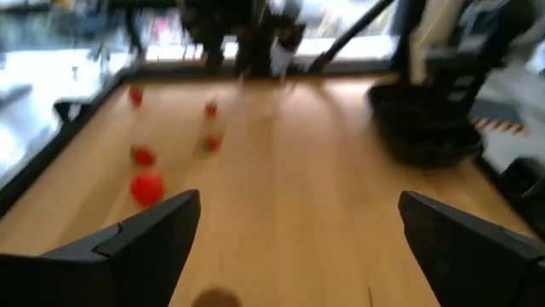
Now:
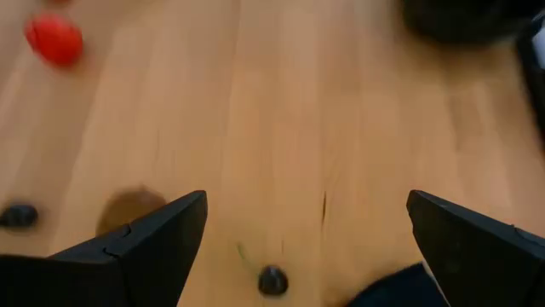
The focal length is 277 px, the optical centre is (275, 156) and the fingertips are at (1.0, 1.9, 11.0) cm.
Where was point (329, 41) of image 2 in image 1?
[339, 172]
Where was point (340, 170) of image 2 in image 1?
[374, 267]
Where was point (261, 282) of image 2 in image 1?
out of view
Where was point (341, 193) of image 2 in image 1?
[381, 285]
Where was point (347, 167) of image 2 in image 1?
[379, 263]
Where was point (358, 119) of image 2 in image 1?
[375, 223]
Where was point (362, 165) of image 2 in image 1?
[390, 259]
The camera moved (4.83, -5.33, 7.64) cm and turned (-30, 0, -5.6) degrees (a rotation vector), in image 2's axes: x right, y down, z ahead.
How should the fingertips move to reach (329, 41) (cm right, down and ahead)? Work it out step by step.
Same point in image 1: (339, 172)
Lens distortion: small
With the camera's turn undone = (339, 172) rotated by (30, 0, 5.6) degrees = (352, 24)
Disparity in x = 352 - 329 = 23 px
Pixels from centre = 352 - 275 = 77 px
Depth = (focal length × move right - pixels from centre × move ahead) / disparity = (277 × 4.83 - 77 × 7.64) / 23 = (1337.91 - 588.28) / 23 = 749.63 / 23 = 32.6 cm
Right of the camera = (x - centre x) × depth / focal length = (329 - 275) × 32.6 / 277 = 6.4 cm
Down from the camera = (y - centre y) × depth / focal length = (41 - 156) × 32.6 / 277 = -13.5 cm
Offset = (right, down, depth) - fingertips = (6.4, -13.5, 32.6) - (1.0, 1.9, 11.0) = (5.4, -15.4, 21.6) cm
Would closing now pinch that exact spot? no
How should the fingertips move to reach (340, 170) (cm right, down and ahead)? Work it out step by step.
Same point in image 1: (374, 267)
Lens distortion: small
With the camera's turn undone = (374, 267) rotated by (30, 0, 5.6) degrees = (363, 125)
Disparity in y = 125 - 170 = -45 px
Pixels from centre = 125 - 156 = -31 px
Depth = (focal length × move down - pixels from centre × move ahead) / disparity = (277 × (-5.33) - (-31) × 7.64) / (-45) = (-1476.41 - (-236.84)) / (-45) = -1239.57 / (-45) = 27.5 cm
Right of the camera = (x - centre x) × depth / focal length = (340 - 275) × 27.5 / 277 = 6.5 cm
Down from the camera = (y - centre y) × depth / focal length = (170 - 156) × 27.5 / 277 = 1.4 cm
Offset = (right, down, depth) - fingertips = (6.5, 1.4, 27.5) - (1.0, 1.9, 11.0) = (5.5, -0.5, 16.5) cm
Would closing now pinch that exact spot? no
